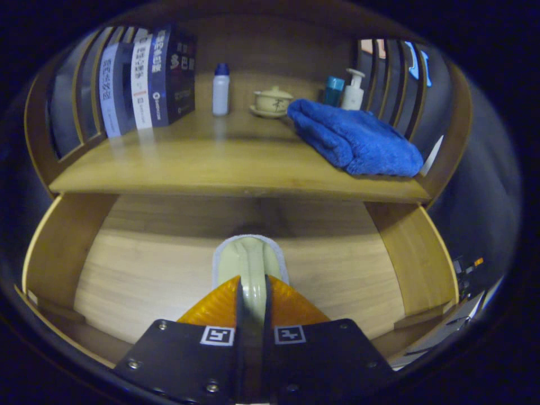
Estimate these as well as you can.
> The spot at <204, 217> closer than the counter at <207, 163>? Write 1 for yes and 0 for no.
0
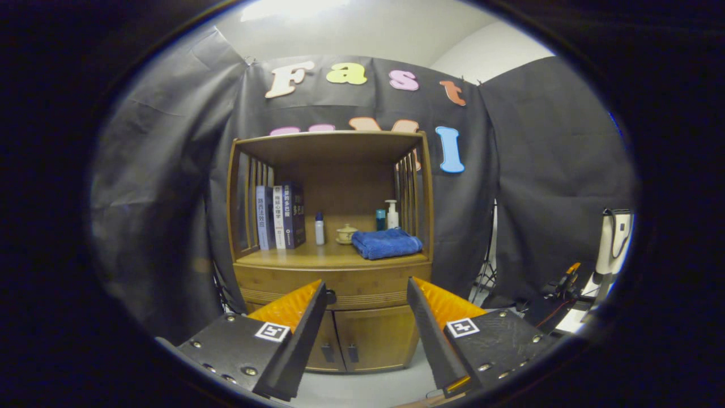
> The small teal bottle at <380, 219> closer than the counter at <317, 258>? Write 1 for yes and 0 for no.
0
